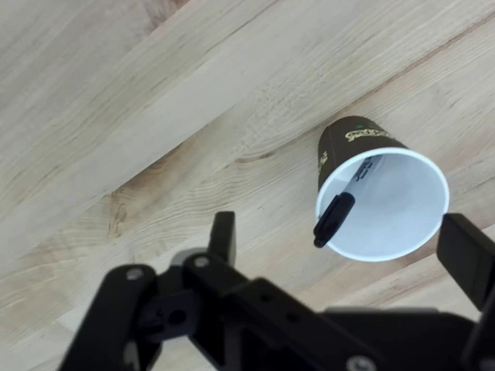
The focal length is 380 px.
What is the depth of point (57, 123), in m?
0.339
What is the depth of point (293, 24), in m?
0.298
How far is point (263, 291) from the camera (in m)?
0.093
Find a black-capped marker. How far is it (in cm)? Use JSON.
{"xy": [334, 219], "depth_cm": 25.6}
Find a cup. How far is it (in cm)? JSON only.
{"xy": [347, 136], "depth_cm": 28.4}
